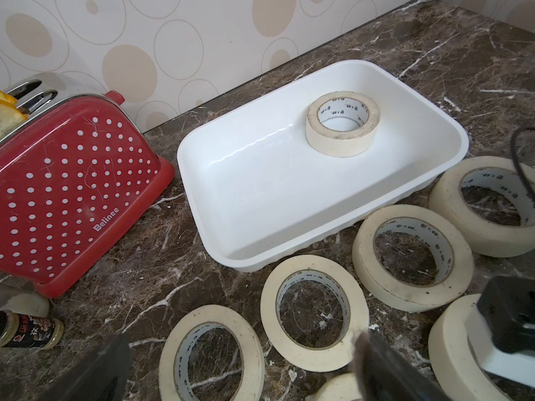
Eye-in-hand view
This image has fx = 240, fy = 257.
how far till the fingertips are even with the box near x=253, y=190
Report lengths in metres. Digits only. 0.306
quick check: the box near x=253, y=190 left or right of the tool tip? right
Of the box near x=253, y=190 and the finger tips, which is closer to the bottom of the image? the finger tips
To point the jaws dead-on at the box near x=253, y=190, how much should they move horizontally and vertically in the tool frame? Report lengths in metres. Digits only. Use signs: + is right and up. (0.019, -0.063)
